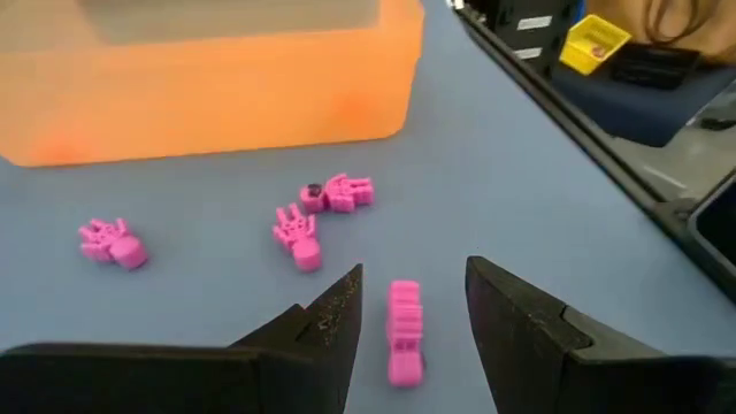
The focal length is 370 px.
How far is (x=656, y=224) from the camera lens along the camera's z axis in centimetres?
17.2

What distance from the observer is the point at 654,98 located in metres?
0.825

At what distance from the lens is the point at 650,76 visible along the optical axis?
852mm

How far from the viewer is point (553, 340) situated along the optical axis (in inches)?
2.40

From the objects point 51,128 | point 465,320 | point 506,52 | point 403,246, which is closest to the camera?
point 465,320

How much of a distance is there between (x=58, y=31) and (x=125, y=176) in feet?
0.493

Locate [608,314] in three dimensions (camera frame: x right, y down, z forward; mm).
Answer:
(91, 40, 142)

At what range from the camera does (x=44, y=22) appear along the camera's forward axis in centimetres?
25.3

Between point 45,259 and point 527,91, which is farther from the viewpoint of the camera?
point 527,91

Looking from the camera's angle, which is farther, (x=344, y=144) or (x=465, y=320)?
(x=344, y=144)

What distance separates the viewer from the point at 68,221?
0.185 meters

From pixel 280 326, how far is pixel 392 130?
17.0 cm

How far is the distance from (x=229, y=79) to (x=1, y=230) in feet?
0.443

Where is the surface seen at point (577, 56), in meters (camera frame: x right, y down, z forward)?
(0.508, -0.378, 0.907)

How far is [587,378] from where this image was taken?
2.09 inches

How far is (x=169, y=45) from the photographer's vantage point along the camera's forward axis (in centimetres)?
16.6

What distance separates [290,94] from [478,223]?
4.51 inches

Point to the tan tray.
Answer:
(207,85)
